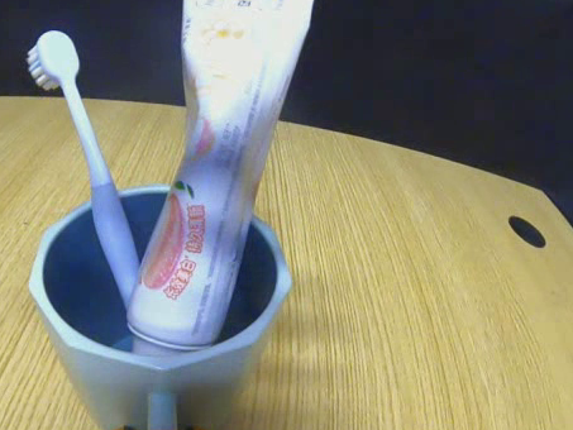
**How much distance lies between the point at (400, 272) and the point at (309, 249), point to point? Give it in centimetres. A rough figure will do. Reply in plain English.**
From the point at (400, 272) to the point at (309, 249) it is 8 centimetres.

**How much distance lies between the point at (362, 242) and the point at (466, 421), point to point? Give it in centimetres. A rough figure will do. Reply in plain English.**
From the point at (362, 242) to the point at (466, 421) it is 17 centimetres.

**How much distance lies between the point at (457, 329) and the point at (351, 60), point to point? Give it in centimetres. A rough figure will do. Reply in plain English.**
From the point at (457, 329) to the point at (351, 60) it is 31 centimetres.

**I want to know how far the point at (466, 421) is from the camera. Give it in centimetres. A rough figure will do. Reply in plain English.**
The distance between the lens and the point at (466, 421) is 21 centimetres.

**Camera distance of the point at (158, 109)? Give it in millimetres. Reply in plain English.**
From the lens, the point at (158, 109) is about 441 millimetres away.

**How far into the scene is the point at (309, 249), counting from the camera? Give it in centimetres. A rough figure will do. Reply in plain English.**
The distance between the lens and the point at (309, 249) is 30 centimetres.

